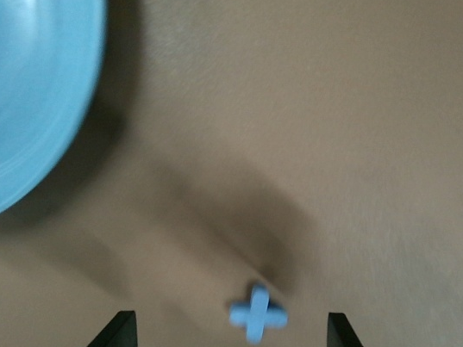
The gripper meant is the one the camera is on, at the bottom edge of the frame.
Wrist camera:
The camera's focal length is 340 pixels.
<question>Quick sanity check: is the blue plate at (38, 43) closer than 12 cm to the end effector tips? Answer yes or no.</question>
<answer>no</answer>
